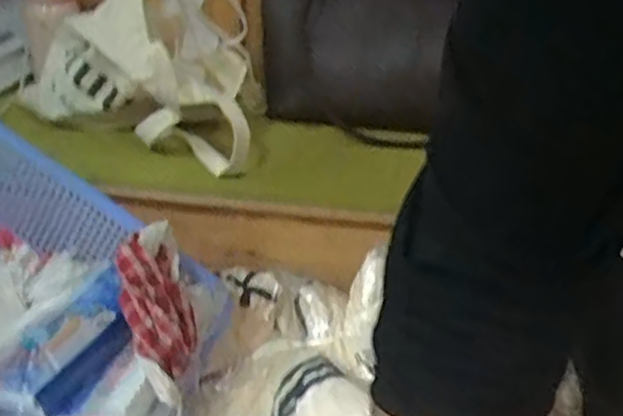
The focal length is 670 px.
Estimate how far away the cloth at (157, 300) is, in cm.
66.3
